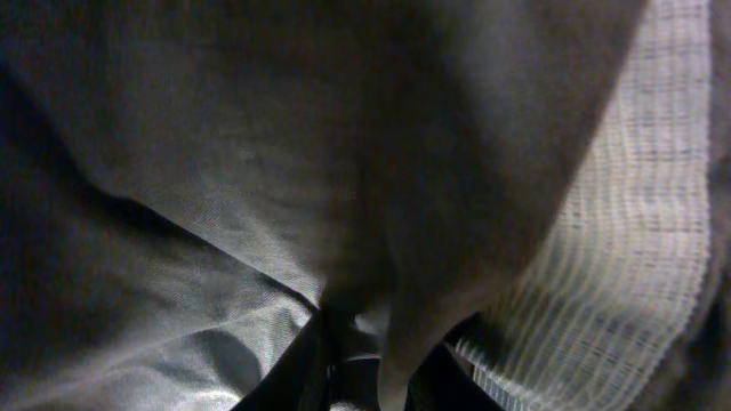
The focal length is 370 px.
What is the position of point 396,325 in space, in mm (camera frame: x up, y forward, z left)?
(-30, 90, -8)

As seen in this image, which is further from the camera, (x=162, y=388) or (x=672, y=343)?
(x=162, y=388)

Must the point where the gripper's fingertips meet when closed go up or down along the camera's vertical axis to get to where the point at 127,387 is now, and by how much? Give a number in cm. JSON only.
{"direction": "down", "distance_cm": 3.3}

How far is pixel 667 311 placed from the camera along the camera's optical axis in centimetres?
8.1

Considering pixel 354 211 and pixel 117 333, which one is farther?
pixel 117 333

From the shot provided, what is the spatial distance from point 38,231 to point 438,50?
120 mm

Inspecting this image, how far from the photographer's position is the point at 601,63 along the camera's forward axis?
0.228 feet

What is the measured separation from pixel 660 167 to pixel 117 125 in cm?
12.4

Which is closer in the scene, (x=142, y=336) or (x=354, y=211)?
(x=354, y=211)

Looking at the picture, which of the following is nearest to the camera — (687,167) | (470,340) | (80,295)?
(687,167)

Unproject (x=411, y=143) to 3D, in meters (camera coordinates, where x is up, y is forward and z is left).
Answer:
(0.014, 0.085, -0.011)

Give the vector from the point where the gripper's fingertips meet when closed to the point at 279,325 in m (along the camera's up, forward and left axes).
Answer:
(0.000, 0.012, 0.024)

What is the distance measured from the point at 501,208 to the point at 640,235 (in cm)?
2.9

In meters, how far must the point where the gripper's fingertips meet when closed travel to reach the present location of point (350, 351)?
0.007

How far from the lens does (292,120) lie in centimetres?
8.7

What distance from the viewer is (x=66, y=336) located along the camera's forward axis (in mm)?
119

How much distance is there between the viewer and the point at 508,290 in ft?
0.293

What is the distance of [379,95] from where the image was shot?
83mm

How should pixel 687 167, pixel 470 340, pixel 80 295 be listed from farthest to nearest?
pixel 80 295 → pixel 470 340 → pixel 687 167

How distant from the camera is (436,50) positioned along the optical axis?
75mm

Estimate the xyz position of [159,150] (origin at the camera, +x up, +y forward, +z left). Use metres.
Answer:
(0.014, 0.095, 0.052)

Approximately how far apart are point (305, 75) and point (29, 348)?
0.129 metres

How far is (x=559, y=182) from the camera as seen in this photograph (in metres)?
0.079

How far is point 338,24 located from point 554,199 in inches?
2.34

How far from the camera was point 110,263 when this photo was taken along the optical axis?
110 millimetres

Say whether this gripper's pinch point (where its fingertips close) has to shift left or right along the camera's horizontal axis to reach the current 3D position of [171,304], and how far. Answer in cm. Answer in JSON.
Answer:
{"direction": "left", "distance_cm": 5.8}

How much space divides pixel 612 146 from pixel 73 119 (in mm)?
128
